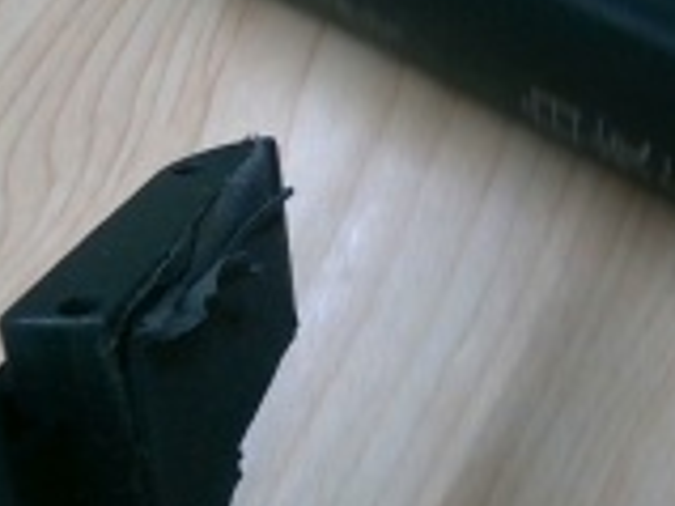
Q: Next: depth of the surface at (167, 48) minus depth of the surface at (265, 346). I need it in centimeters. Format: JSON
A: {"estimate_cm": 7.8}
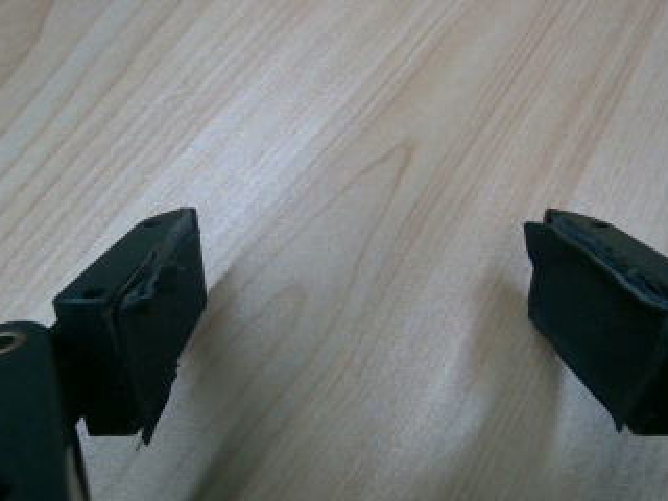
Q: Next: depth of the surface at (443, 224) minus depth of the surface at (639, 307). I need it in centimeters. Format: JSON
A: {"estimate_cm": 4.4}
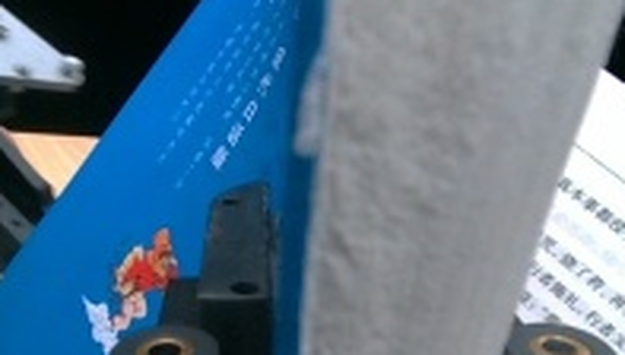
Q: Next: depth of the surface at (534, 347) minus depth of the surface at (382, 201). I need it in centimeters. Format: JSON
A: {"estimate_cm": 2.5}
